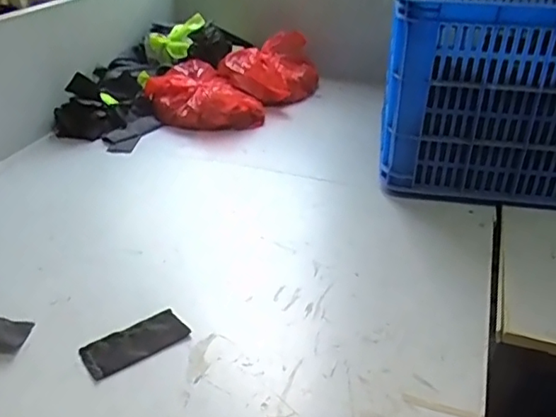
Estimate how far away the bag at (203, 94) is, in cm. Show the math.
Edges: (151, 102), (261, 102)
True size ~ 23.9 cm
Apparent size = 261 - 151 = 110 px
Focal length ~ 560 px
Distance = focal length * true size / apparent size = 560 * 23.9 / 110 = 121.7 cm
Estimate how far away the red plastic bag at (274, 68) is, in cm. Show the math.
Edges: (220, 74), (305, 38)
True size ~ 21.8 cm
Apparent size = sqrt((305 - 220)**2 + (74 - 38)**2) = 92 px
Distance = focal length * true size / apparent size = 560 * 21.8 / 92 = 132.7 cm
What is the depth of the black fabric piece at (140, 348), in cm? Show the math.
Edges: (84, 366), (181, 320)
True size ~ 12.4 cm
Apparent size = sqrt((181 - 84)**2 + (366 - 320)**2) = 107 px
Distance = focal length * true size / apparent size = 560 * 12.4 / 107 = 64.9 cm
